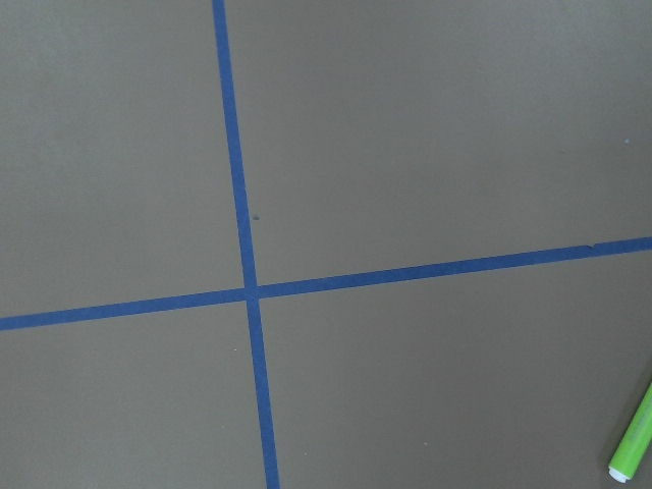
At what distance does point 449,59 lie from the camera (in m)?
0.384

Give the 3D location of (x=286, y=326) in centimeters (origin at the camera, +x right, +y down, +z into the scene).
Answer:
(-3.1, 6.3, 37.4)

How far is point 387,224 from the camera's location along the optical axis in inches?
14.83

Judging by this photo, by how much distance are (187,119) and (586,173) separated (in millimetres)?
323

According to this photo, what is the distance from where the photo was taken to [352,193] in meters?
0.379

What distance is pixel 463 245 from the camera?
1.225ft

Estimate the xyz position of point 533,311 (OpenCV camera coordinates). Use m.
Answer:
(0.161, 0.050, 0.368)

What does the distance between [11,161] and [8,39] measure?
0.106 m

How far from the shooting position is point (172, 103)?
0.389 meters

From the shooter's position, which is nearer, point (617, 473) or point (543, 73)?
point (617, 473)

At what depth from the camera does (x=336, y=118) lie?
384mm

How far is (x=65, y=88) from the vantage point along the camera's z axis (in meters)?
0.393

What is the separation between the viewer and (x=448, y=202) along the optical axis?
37.6 cm

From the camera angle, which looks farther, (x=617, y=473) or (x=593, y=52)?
(x=593, y=52)

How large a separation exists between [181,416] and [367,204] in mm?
223

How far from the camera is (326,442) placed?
36.7 cm

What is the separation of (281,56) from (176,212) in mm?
154

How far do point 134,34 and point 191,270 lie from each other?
0.669 ft

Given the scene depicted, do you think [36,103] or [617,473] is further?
[36,103]

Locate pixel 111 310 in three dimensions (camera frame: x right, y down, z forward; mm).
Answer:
(-172, 51, 379)

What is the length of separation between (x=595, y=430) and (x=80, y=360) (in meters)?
0.406
